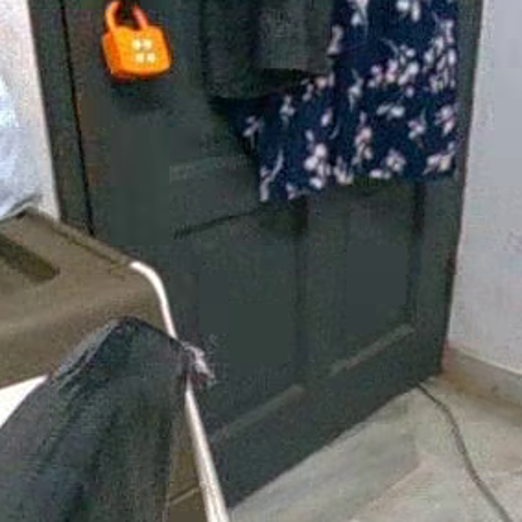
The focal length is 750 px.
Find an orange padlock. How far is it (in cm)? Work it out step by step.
Pixel: (135, 48)
Edges: (101, 45), (163, 32)
Apparent size = sqrt((163 - 101)^2 + (45 - 32)^2) = 63 px
Physical size ≈ 6.6 cm
Distance = focal length * physical size / apparent size = 750 * 6.6 / 63 = 78.6 cm
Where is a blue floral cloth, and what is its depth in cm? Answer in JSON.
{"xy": [377, 120], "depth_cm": 109.1}
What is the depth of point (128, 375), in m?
0.08
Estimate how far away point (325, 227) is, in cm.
113.9
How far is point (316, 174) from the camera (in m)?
1.01
